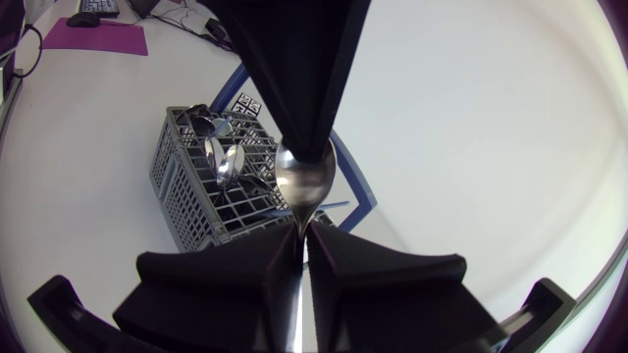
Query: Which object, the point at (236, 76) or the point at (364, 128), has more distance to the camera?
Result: Given the point at (236, 76) and the point at (364, 128), the farther one from the lens is the point at (364, 128).
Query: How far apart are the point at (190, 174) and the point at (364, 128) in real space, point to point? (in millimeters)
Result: Taking depth into account, the point at (190, 174) and the point at (364, 128) are 638 mm apart.
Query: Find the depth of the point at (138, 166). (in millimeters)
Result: Along the camera's viewing axis, the point at (138, 166) is 263 mm out.
